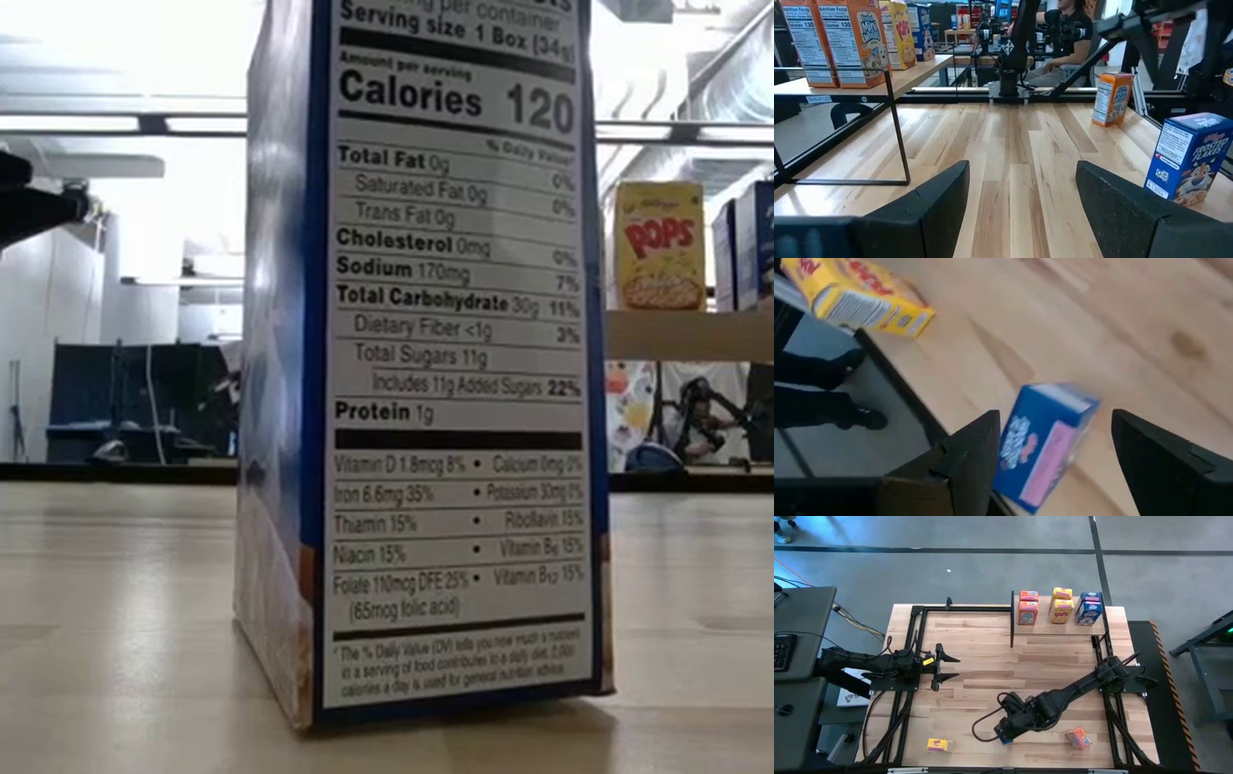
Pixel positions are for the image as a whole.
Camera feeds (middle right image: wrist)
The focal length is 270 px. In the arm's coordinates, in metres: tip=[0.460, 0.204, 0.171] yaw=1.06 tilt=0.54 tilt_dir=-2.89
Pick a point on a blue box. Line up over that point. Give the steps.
Blue box: pixel (1041, 448)
Spot straight below the gripper: (1111, 396)
Gap right in the picture ≈ -0.027 m
Gap up in the picture ≈ -0.026 m
Picture right, in the arm's axes = (cos(yaw), sin(yaw)) = (cos(1.06), sin(1.06)) = (0.489, 0.872)
Picture up, in the arm's axes = (-sin(yaw), cos(yaw)) = (-0.872, 0.489)
Move = gap right · picture right + gap up · picture up = -0.027 · (0.489, 0.872) + (-0.026) · (-0.872, 0.489) = (0.009, -0.036) m
New position = tip + move = (0.460, 0.204) + (0.009, -0.036) = (0.469, 0.168) m
Distance to move = √(0.009² + (-0.036)²) = 0.037 m
Already lined up (within 0.02 m)? 0.037 ≥ 0.02, so no
